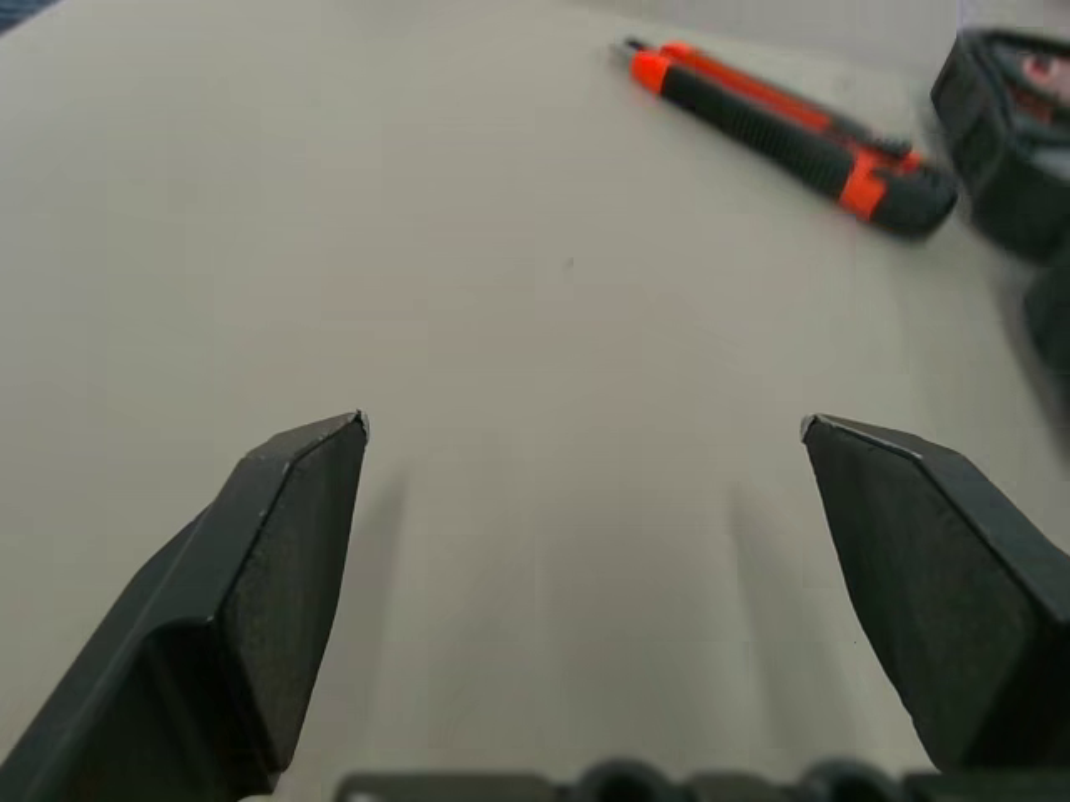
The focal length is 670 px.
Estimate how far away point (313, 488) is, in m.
0.08
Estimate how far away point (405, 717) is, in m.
0.11
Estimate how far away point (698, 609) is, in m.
0.13
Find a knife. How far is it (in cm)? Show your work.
Position in the image: (784, 144)
Opposite edges: (627, 65), (949, 211)
Span in pixels = √((949 − 627)² + (211 − 65)²) = 354 px
Actual span ≈ 13.8 cm
Depth = focal length × actual span / span in pixels = 670 × 13.8 / 354 = 26.1 cm
